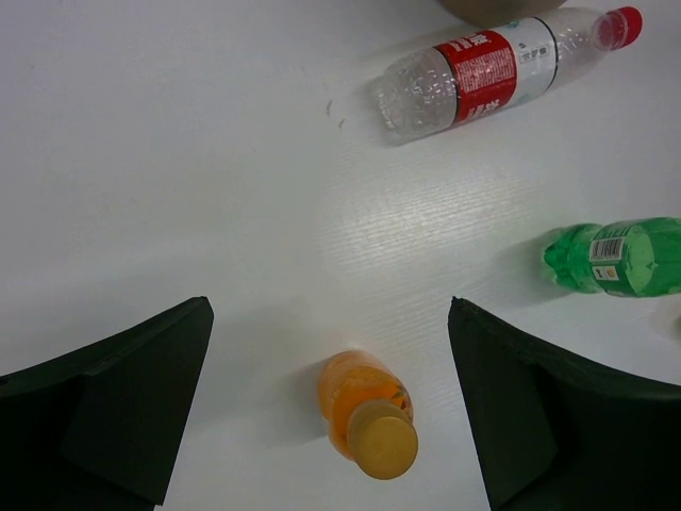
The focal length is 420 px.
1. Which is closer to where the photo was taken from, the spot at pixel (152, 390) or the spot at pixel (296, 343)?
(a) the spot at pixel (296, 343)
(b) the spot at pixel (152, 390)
b
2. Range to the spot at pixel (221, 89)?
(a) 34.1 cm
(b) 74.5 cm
a
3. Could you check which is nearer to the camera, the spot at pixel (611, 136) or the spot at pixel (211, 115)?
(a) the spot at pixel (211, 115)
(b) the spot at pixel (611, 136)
a
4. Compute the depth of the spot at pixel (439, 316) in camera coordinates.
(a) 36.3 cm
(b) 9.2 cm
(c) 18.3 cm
a
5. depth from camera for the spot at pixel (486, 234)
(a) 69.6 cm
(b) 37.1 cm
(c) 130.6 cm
b
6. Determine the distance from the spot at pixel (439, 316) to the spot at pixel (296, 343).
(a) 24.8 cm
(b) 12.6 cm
b
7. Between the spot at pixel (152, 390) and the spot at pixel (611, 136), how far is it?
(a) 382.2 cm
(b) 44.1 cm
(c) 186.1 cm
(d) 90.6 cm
b
